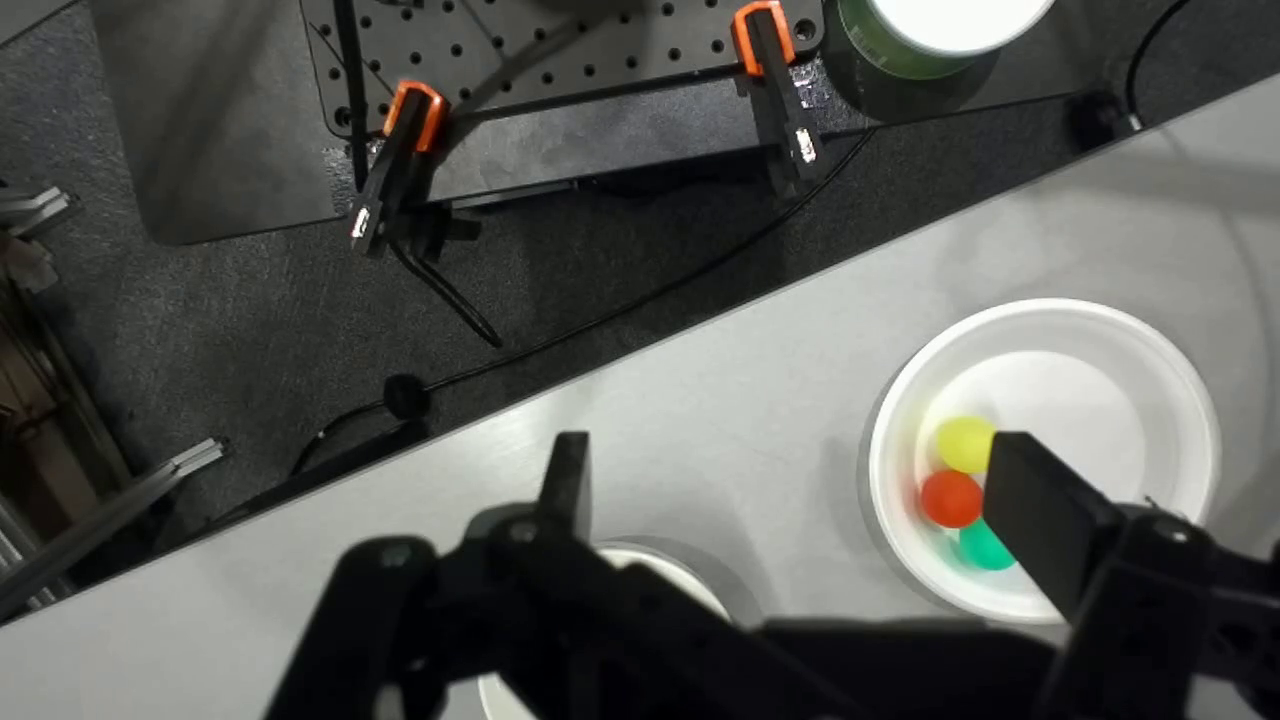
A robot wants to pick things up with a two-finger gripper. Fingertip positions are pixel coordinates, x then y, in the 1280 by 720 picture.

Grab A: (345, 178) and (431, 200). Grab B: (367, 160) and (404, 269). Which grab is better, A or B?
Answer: A

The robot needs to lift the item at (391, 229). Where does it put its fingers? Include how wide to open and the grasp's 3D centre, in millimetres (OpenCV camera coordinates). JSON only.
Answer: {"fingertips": [[365, 164], [422, 187]], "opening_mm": 42, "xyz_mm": [-173, -130, 511]}

